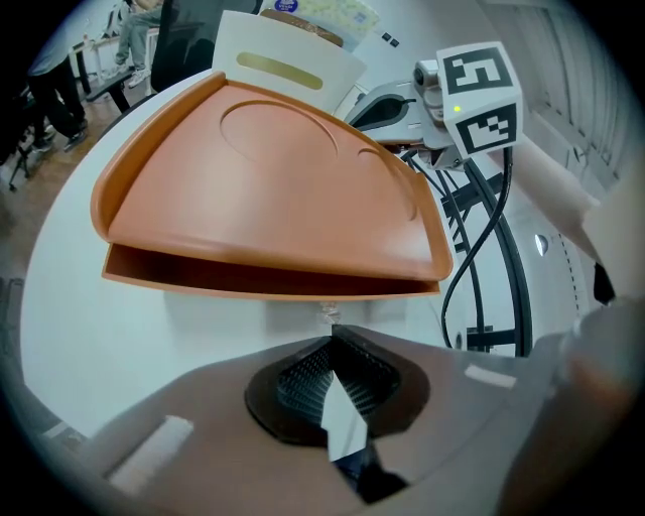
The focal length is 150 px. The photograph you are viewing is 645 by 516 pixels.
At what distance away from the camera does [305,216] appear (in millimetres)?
76

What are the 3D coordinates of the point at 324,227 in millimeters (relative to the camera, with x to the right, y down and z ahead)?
(0, -15, 80)

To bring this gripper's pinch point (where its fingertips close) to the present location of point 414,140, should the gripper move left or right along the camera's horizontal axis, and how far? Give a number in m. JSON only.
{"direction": "right", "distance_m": 0.077}

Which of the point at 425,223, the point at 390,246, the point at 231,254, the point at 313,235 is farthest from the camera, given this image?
the point at 425,223

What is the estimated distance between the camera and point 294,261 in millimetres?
67

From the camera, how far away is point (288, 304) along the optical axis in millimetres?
137

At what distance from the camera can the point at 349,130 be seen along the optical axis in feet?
0.38

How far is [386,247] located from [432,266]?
7.2 centimetres

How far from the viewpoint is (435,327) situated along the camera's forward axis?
0.829 feet

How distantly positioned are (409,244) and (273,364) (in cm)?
12.7

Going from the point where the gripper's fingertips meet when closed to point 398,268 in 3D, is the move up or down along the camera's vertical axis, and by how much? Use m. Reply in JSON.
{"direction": "up", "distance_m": 0.044}

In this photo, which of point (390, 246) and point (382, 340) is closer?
point (382, 340)

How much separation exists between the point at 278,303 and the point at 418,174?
0.22 m

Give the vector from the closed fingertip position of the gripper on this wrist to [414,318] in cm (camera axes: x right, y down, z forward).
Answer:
(14.4, 5.5, 11.5)

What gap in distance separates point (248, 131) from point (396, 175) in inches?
5.47

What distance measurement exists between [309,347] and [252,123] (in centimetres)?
14.2

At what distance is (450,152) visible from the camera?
0.11 m

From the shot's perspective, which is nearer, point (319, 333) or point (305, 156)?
point (305, 156)

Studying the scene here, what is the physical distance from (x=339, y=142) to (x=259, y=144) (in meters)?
0.07

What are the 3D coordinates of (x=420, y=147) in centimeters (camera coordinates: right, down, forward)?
(10.2, -11.5, 12.6)

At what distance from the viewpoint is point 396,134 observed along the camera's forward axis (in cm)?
11.8

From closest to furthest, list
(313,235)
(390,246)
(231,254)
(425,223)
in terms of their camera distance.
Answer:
(231,254) < (313,235) < (390,246) < (425,223)

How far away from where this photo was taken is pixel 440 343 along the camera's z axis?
250 mm

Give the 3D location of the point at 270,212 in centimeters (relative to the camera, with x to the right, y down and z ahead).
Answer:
(-2.5, -2.0, 6.7)

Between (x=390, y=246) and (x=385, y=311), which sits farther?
(x=385, y=311)

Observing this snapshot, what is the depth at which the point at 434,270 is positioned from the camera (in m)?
0.13

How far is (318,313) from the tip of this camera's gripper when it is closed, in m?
0.04
